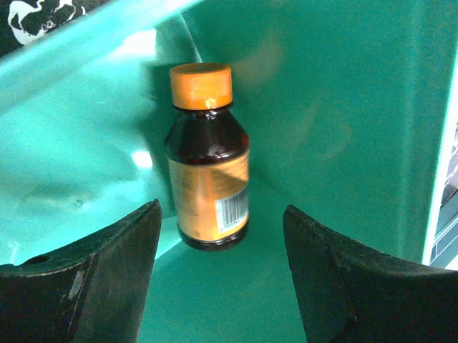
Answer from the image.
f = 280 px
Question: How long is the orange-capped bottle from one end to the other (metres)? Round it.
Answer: 0.10 metres.

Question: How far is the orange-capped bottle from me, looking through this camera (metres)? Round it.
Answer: 0.14 metres.

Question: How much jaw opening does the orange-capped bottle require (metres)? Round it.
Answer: 0.04 metres.

